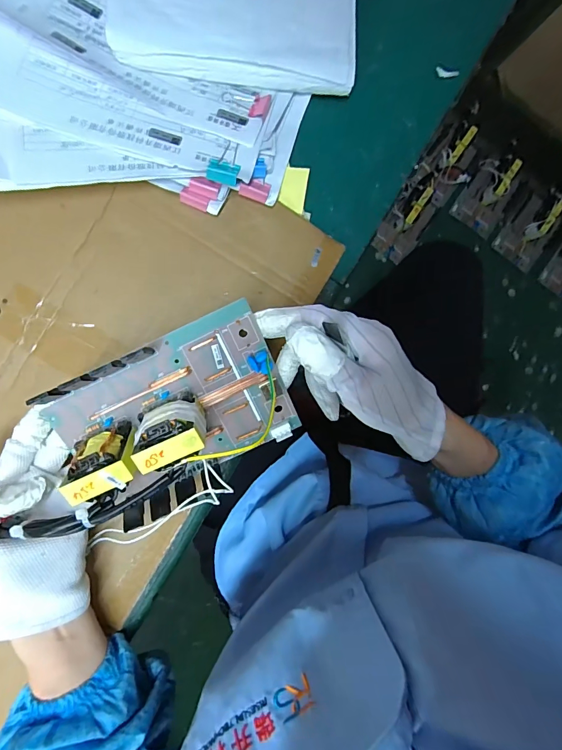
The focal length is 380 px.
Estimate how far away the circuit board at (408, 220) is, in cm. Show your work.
Edge pixels: (434, 175), (380, 260)
True span ≈ 22.4 cm
Apparent span = sqrt((434 - 380)^2 + (260 - 175)^2) = 101 px
Depth = focal length * true span / apparent span = 380 * 22.4 / 101 = 84.3 cm
